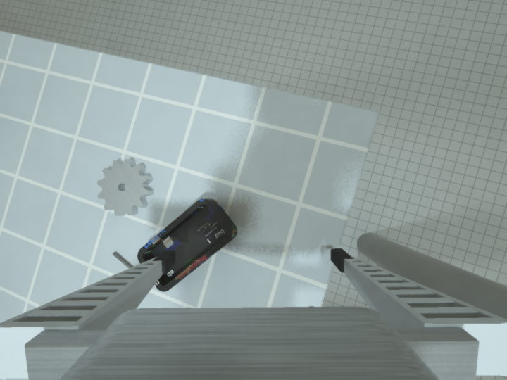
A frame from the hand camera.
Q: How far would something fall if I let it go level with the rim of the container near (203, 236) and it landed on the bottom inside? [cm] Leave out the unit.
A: 1.1
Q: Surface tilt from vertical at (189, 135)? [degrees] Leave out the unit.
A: 90
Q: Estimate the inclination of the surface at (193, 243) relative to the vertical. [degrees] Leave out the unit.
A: 90
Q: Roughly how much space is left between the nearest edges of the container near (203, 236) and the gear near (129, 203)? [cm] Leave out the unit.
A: 2.8
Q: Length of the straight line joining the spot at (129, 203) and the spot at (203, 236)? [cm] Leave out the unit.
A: 6.6
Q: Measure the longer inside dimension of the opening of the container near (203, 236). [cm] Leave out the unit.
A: 6.3
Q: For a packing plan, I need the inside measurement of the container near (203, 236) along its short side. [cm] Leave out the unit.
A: 2.9
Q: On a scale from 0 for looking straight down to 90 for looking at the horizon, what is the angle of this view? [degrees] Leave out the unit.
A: 9
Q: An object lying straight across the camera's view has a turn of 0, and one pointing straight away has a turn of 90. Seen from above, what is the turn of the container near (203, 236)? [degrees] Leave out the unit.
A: 39
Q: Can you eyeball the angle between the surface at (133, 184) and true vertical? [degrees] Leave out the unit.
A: 90
